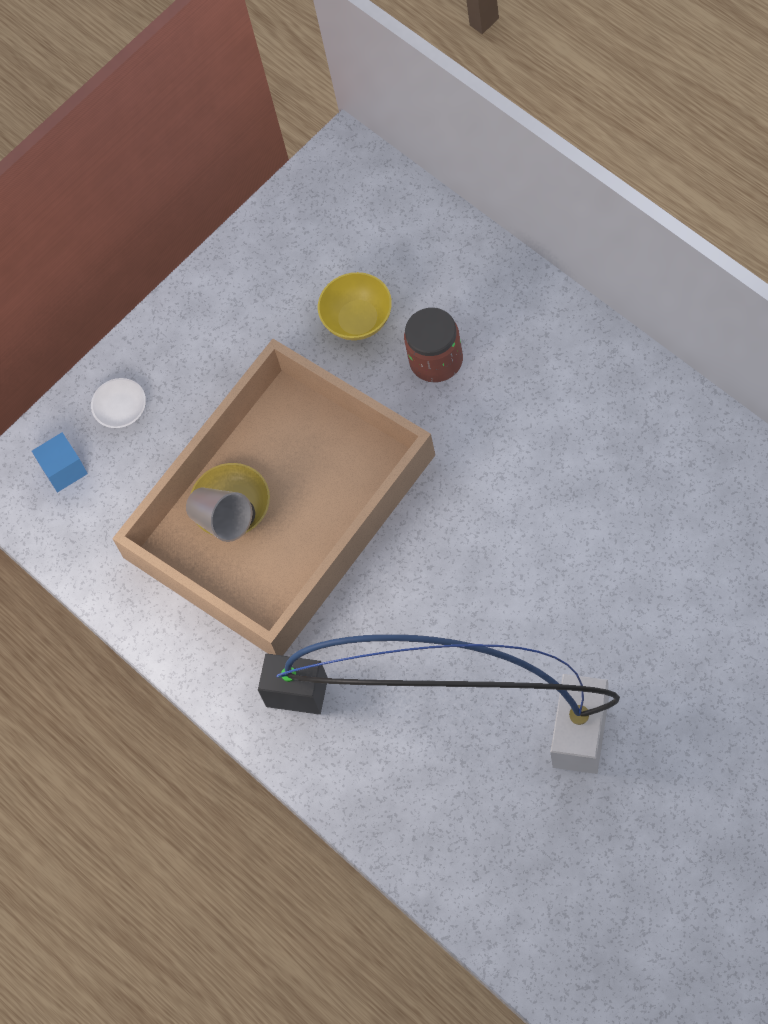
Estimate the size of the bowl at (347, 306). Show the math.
Physical size ≈ 11.3 cm
Edges: (318, 306), (390, 306)
Size in pixels = 390 - 318 = 72 px
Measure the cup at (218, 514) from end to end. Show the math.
Physical size ≈ 9.8 cm
Edges: (186, 510), (251, 519)
Size in pixels = sqrt((251 - 186)^2 + (519 - 510)^2) = 66 px
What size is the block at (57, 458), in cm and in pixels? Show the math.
Physical size ≈ 7.2 cm
Edges: (47, 442), (72, 482)
Size in pixels = sqrt((72 - 47)^2 + (482 - 442)^2) = 47 px
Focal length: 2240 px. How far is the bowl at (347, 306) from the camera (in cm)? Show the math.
Distance from the camera = focal length * physical size / size in pixels = 2240 * 11.3 / 72 = 351.6 cm
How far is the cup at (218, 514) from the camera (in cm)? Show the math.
Distance from the camera = focal length * physical size / size in pixels = 2240 * 9.8 / 66 = 332.6 cm
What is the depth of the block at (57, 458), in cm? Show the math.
Distance from the camera = focal length * physical size / size in pixels = 2240 * 7.2 / 47 = 343.1 cm
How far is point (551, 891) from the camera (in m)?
3.129
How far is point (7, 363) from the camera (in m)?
3.851
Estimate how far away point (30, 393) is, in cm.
397.0
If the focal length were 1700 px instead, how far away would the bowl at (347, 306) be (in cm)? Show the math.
Distance from the camera = focal length * physical size / size in pixels = 1700 * 11.3 / 72 = 266.8 cm
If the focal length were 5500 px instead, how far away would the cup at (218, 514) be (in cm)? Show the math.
Distance from the camera = focal length * physical size / size in pixels = 5500 * 9.8 / 66 = 816.7 cm
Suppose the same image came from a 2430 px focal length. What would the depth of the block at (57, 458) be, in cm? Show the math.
Distance from the camera = focal length * physical size / size in pixels = 2430 * 7.2 / 47 = 372.3 cm
